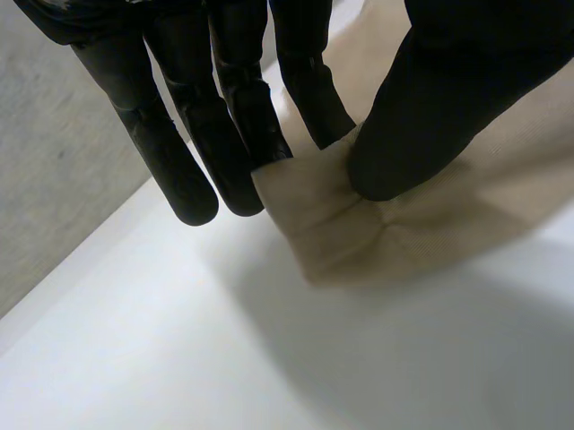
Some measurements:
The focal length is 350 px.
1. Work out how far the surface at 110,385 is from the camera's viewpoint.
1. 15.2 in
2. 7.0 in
2
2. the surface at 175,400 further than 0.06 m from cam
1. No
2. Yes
2
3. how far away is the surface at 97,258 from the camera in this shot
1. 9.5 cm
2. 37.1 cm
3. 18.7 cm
2
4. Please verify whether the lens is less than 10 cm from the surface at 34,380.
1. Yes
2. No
2
